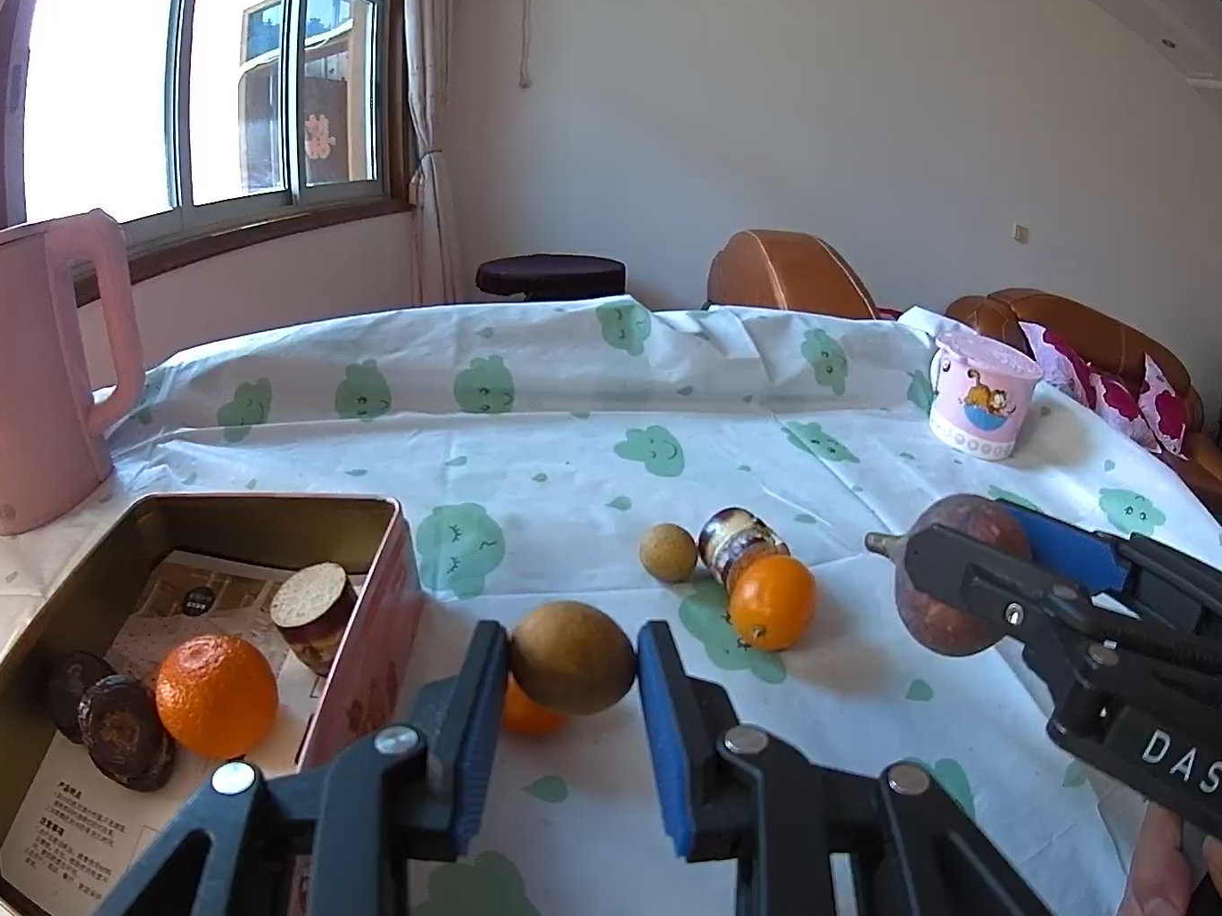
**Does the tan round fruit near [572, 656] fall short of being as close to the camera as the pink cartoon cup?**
no

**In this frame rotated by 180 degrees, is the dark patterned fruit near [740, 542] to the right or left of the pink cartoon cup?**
right

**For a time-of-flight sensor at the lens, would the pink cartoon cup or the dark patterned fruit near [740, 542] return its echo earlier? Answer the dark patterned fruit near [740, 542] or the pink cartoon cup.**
the dark patterned fruit

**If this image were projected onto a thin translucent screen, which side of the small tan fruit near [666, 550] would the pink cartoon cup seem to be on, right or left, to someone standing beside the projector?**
right

